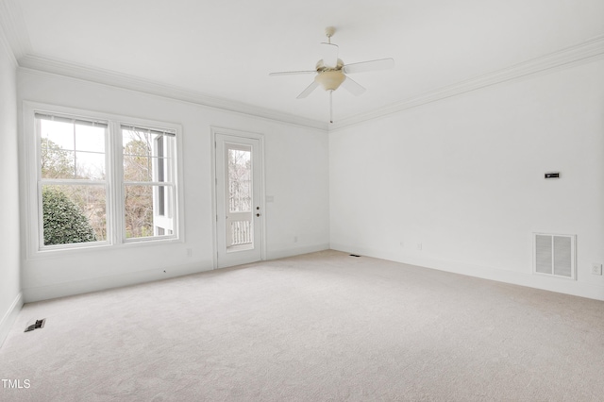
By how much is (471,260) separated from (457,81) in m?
2.60

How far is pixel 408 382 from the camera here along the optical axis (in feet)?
5.99

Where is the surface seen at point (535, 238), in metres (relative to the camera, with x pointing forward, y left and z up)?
(3.63, -2.92, -0.47)

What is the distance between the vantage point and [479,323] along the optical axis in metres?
2.66

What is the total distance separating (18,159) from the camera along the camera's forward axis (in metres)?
3.22

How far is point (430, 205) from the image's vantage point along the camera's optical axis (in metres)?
4.70

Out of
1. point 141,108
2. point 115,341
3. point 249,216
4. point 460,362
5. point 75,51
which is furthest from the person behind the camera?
point 249,216

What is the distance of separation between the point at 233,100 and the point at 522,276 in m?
4.92

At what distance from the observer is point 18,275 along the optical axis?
10.3 feet

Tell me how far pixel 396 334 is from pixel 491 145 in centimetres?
303

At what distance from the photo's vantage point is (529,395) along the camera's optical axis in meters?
1.69

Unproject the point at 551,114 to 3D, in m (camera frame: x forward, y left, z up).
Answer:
(3.50, -3.00, 1.04)

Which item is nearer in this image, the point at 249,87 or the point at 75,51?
the point at 75,51

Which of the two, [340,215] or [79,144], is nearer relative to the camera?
[79,144]

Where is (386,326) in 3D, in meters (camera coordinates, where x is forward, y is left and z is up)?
(2.60, -0.76, -1.13)

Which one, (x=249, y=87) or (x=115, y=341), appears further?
(x=249, y=87)

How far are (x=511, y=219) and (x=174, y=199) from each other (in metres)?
4.73

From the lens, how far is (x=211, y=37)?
2957 mm

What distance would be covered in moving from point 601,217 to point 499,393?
108 inches

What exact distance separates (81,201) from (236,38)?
2807mm

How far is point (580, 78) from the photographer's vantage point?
3.31 metres

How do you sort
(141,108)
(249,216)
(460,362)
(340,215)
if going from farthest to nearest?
(340,215)
(249,216)
(141,108)
(460,362)

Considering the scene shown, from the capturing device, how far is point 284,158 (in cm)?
567
